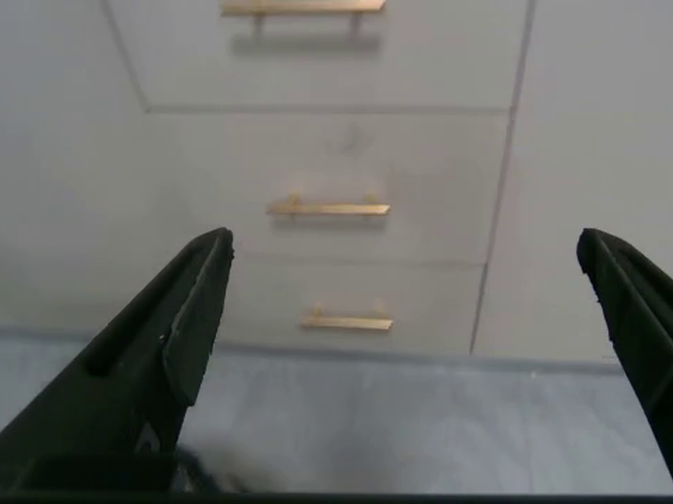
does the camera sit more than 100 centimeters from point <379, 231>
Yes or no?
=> No
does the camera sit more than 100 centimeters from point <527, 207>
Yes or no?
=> No
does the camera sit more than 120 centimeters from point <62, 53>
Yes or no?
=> No
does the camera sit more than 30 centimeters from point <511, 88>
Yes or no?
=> Yes
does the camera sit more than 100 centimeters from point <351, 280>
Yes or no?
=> No
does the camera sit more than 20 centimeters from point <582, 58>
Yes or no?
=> Yes
